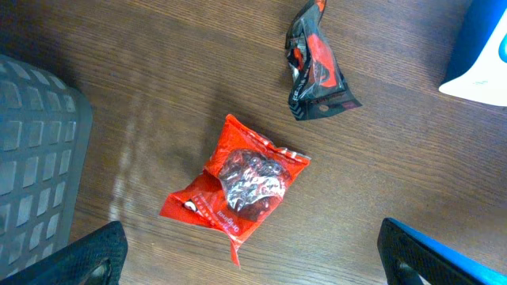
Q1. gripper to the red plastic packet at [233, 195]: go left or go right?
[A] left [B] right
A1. [A]

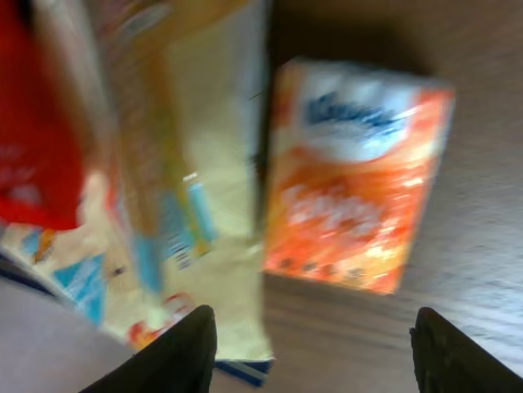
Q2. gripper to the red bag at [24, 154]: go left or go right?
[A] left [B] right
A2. [A]

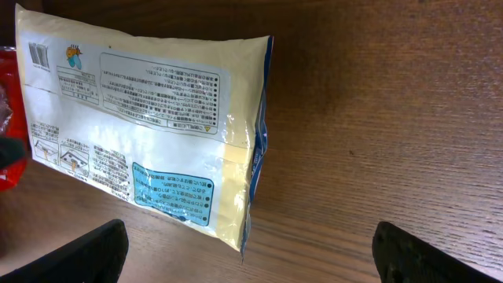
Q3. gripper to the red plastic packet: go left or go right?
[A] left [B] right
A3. [A]

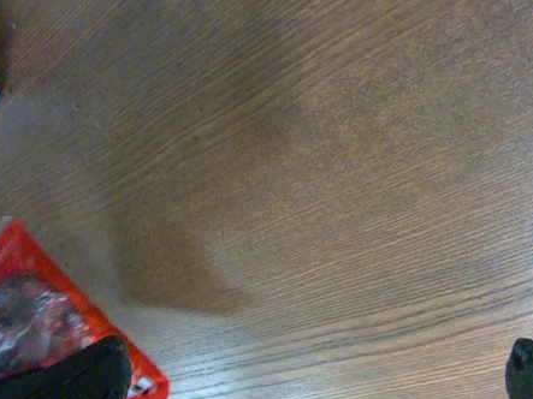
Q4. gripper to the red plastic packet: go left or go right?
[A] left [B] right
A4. [A]

